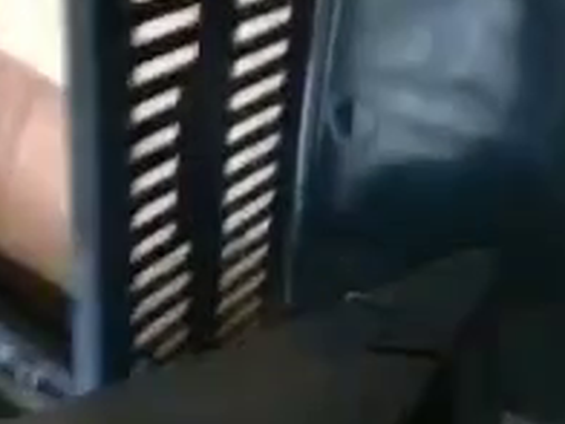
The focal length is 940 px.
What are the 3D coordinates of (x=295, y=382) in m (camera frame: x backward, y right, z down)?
(-0.059, 0.001, 0.010)

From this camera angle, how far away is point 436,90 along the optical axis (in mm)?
181

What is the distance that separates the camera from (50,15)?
21.7 cm

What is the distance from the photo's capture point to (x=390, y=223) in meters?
0.20

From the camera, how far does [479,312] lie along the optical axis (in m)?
0.08

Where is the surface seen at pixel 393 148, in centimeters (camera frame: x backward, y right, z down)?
(-19.2, 2.3, -1.3)

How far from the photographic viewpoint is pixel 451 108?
0.18 meters

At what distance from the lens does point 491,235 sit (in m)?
0.19

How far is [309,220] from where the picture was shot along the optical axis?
21.0 cm

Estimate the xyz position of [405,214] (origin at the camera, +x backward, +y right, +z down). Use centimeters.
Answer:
(-19.8, 2.6, 0.1)

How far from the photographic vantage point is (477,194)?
187 millimetres

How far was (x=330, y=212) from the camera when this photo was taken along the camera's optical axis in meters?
0.21
